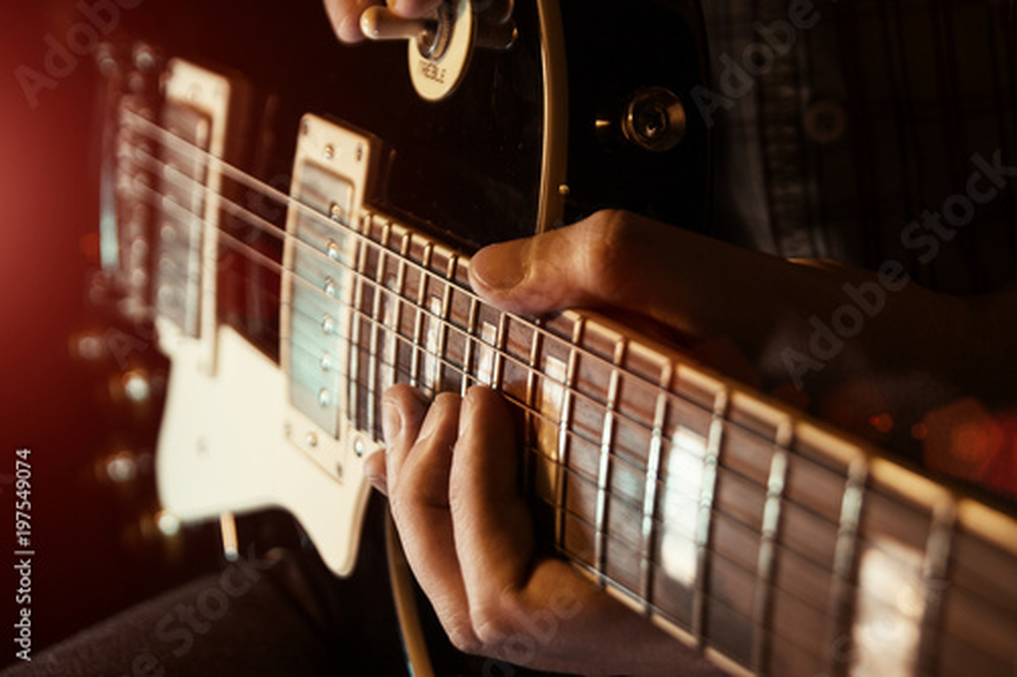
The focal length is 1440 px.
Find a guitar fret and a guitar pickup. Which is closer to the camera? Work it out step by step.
Guitar fret: pixel (706, 513), depth ≈ 27.3 cm
Guitar pickup: pixel (322, 267), depth ≈ 38.5 cm
Depths: 27.3 < 38.5
Answer: guitar fret
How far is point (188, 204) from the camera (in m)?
0.457
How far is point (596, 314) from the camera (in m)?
0.299
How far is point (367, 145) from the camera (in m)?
0.370
